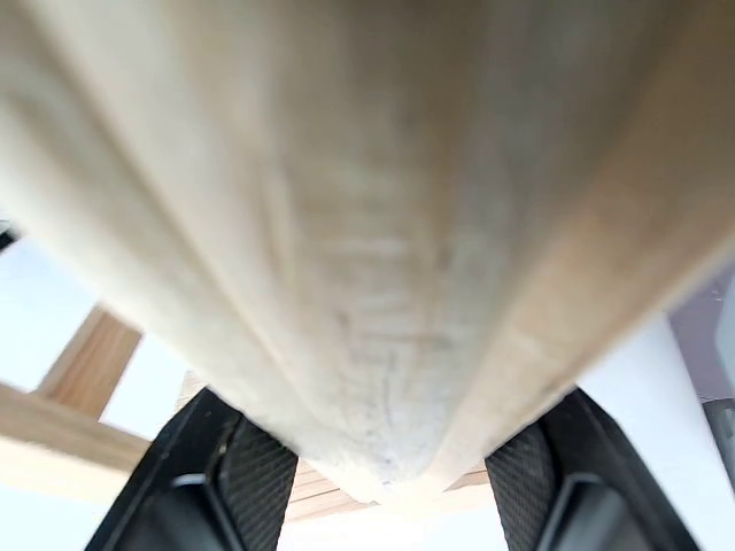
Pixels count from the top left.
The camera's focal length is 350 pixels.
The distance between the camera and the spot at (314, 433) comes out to 3 in.
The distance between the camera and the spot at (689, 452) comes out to 9 in.
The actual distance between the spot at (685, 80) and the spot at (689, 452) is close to 11 in.
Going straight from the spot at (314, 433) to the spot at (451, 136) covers 2 in.
